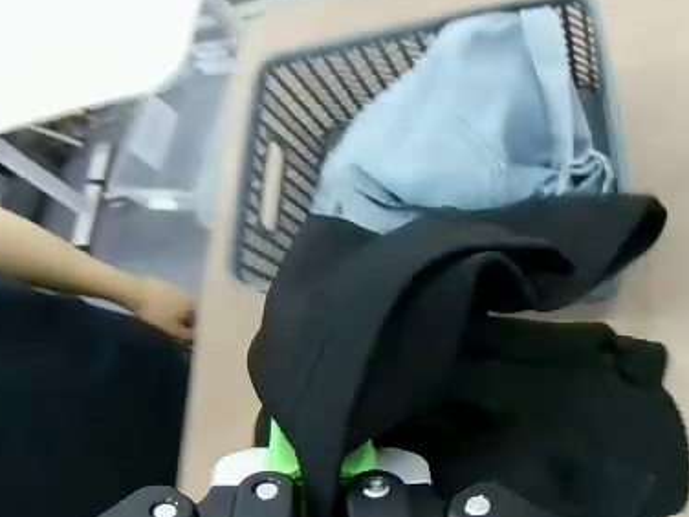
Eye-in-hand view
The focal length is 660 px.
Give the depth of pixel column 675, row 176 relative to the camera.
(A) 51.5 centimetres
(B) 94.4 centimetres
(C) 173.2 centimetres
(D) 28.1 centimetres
(A) 51.5 centimetres
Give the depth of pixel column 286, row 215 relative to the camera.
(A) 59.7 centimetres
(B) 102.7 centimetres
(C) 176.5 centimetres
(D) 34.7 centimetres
(A) 59.7 centimetres
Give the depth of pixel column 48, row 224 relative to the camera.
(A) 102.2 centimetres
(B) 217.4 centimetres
(B) 217.4 centimetres
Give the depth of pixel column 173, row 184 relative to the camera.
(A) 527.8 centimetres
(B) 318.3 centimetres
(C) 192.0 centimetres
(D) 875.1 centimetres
(C) 192.0 centimetres
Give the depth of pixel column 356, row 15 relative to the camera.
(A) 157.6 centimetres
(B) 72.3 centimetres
(B) 72.3 centimetres
